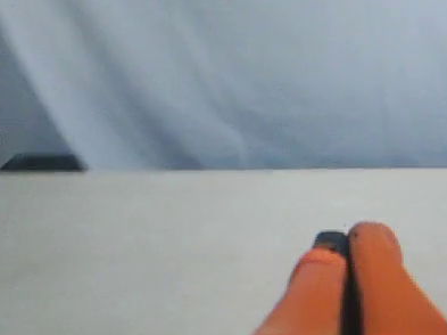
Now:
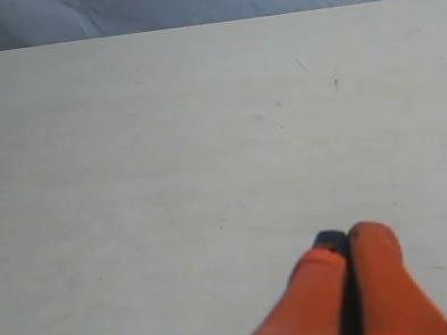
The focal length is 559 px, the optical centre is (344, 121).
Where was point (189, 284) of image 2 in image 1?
out of view
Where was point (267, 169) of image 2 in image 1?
out of view
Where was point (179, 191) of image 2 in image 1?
out of view
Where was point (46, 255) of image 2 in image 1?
out of view
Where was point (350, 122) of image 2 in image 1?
out of view
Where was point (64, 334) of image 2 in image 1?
out of view
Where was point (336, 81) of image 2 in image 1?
out of view
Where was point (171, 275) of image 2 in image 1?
out of view
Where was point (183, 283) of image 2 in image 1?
out of view
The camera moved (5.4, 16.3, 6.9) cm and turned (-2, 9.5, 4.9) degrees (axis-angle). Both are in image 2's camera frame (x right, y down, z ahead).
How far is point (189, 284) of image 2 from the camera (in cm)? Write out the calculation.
Match in image 1: out of view, so can't triangulate
Depth by eye ≈ 35.7 cm
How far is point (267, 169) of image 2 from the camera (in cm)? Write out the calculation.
Match in image 1: out of view, so can't triangulate
Depth by eye ≈ 44.0 cm
